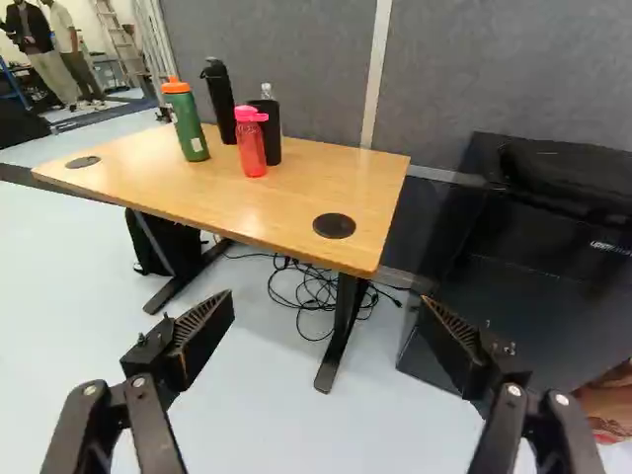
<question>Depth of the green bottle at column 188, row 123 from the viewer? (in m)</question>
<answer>Around 0.675 m.</answer>
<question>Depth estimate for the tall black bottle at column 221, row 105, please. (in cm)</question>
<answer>Maybe 79.1 cm.</answer>
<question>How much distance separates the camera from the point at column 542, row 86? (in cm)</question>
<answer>Estimated at 63.0 cm.</answer>
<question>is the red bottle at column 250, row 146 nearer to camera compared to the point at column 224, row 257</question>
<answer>yes</answer>
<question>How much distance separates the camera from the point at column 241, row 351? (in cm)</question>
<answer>That's 96.1 cm.</answer>
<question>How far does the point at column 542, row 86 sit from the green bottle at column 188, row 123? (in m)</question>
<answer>My estimate is 1.000 m.</answer>
